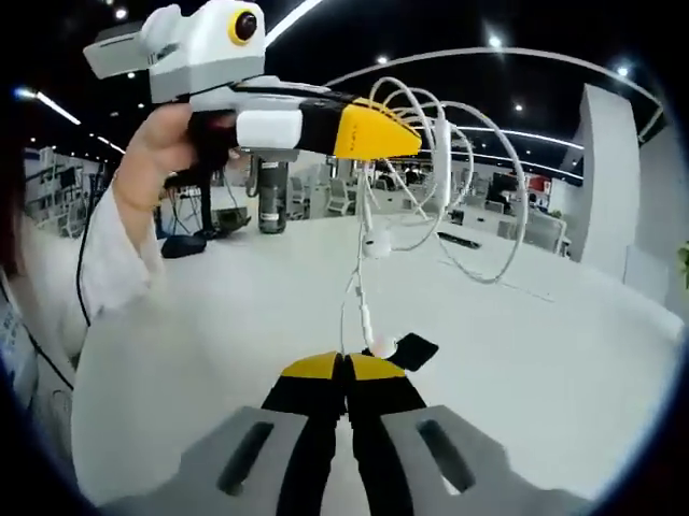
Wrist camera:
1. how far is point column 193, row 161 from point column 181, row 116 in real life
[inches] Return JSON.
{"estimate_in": 1.5}
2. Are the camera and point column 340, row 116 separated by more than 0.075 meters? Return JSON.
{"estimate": true}
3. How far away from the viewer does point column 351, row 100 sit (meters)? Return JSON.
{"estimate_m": 0.110}
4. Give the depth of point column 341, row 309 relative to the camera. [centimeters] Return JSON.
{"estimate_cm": 25.6}
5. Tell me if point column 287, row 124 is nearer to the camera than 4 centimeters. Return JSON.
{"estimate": false}
